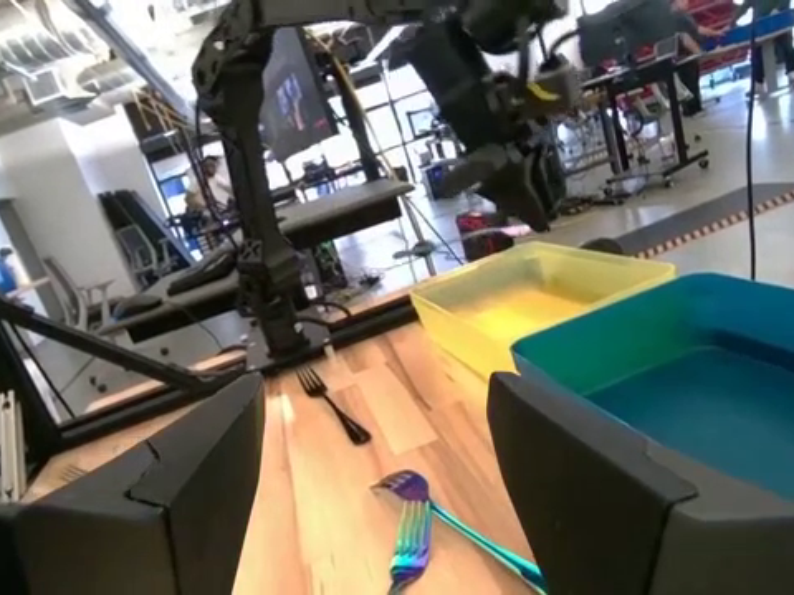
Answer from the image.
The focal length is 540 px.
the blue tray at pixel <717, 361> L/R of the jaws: right
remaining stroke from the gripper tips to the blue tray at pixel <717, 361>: 11.6 inches
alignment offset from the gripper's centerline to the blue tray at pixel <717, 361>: right: 12.0 inches, down: 5.7 inches
